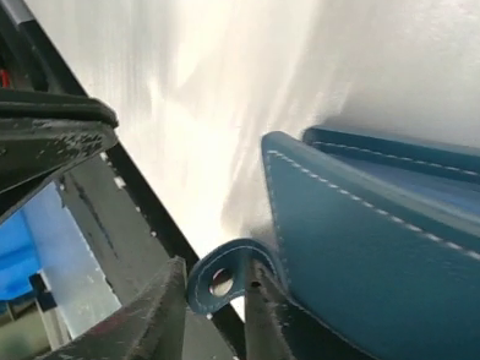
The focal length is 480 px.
How far is the strap @ (232, 257) laterally from where the fingertips are?
Answer:
0.5 centimetres right
What distance lies between the card holder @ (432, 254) and the tips of the gripper?
Answer:
8.8 centimetres
